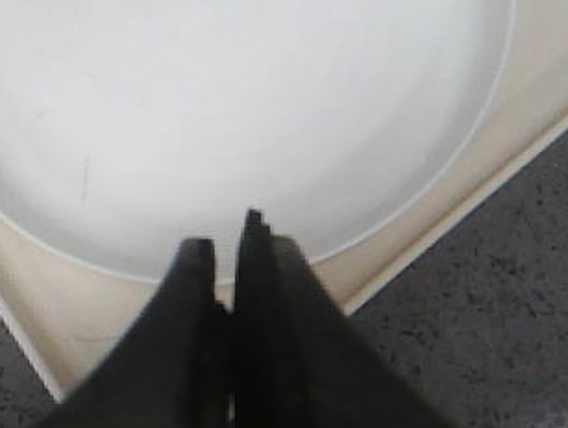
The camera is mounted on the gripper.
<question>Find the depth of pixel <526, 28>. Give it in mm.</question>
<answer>278</answer>
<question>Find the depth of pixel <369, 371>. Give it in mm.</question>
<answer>87</answer>
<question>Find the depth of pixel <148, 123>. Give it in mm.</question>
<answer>281</answer>
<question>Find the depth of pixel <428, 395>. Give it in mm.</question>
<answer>255</answer>
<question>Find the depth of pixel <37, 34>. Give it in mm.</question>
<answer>293</answer>
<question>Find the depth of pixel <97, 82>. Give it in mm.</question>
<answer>287</answer>
